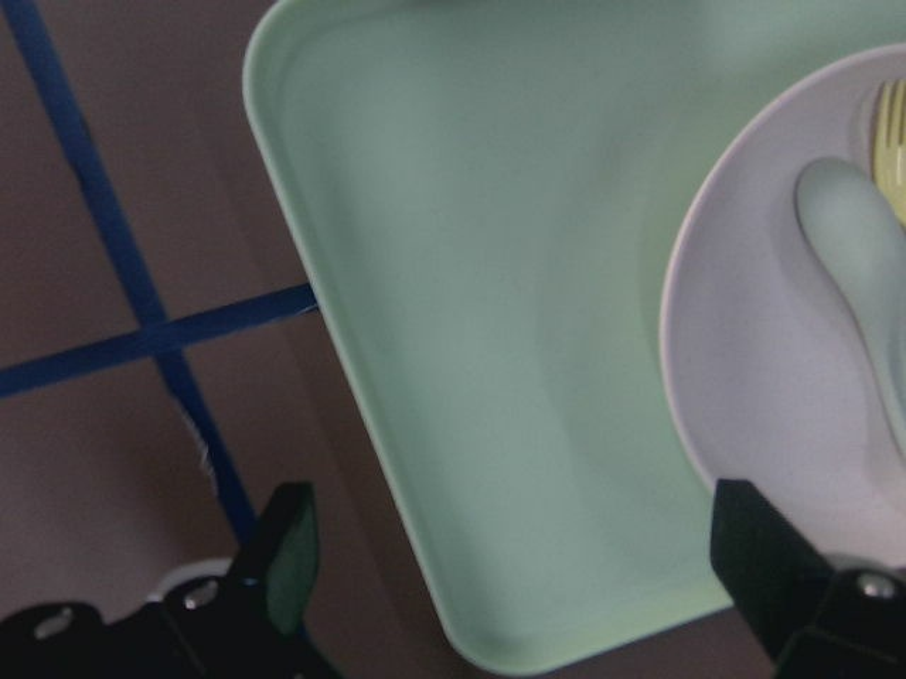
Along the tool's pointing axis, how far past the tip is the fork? 0.102 meters
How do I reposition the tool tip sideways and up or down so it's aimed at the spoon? right by 0.124 meters / up by 0.061 meters
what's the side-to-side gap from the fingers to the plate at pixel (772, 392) right by 0.103 meters
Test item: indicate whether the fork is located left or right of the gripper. right
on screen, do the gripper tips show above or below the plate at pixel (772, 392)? below
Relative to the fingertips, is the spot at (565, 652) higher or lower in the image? lower
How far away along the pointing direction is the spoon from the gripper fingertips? 0.093 meters
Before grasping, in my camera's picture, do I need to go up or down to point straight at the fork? up
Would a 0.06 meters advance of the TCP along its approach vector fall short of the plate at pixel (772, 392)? yes
